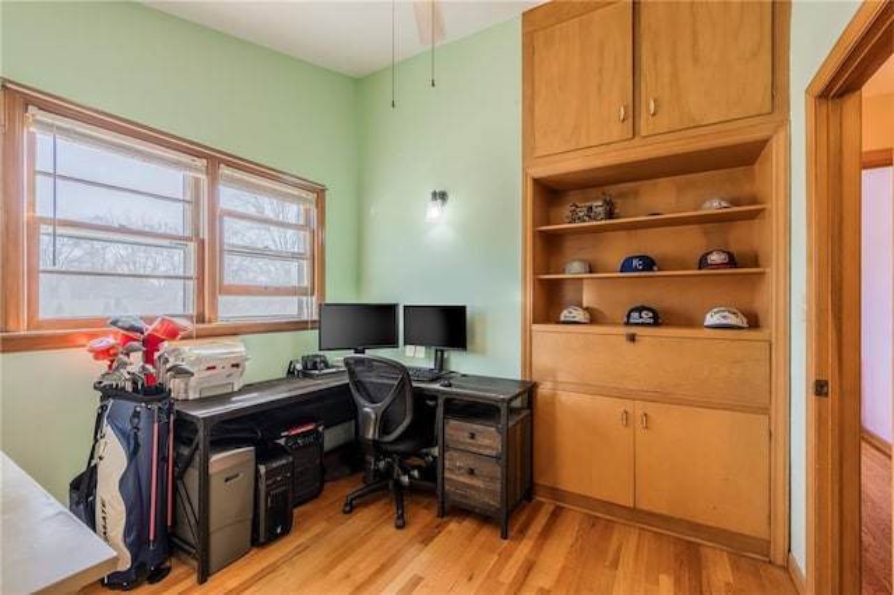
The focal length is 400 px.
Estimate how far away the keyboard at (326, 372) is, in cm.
284.7
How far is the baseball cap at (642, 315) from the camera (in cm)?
240.4
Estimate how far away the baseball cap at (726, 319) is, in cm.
216.6
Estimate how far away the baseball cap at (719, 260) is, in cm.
220.5
